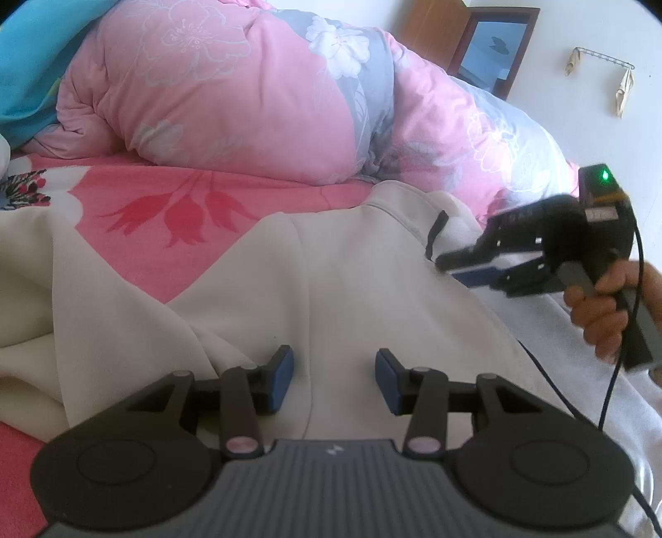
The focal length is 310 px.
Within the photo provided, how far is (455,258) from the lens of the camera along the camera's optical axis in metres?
0.253

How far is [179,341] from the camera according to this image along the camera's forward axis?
99mm

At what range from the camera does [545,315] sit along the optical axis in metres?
0.280

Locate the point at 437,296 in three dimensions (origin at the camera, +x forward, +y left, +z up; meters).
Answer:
(0.231, -0.081, -0.010)

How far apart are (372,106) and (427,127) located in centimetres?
8.9

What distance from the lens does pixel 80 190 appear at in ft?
0.674

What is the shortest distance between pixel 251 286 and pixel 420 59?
463mm

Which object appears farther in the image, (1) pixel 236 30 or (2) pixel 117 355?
(1) pixel 236 30

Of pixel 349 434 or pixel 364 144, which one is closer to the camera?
pixel 349 434

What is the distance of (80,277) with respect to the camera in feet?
0.245

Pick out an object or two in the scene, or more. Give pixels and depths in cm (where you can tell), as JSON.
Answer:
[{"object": "white cloth", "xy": [599, 414]}, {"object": "cream garment", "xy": [352, 269], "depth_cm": 21.3}, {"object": "pink tulip-print sheet", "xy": [165, 206], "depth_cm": 24.0}, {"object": "black strap", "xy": [435, 231]}]

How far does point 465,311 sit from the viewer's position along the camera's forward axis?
0.720ft

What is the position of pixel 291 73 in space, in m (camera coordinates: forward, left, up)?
(0.301, 0.050, 0.246)

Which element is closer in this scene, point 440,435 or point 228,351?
point 440,435

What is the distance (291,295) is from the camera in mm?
166

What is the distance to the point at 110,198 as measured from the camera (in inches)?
8.48

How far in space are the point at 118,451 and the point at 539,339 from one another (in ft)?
1.074

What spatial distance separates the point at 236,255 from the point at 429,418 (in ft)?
0.445
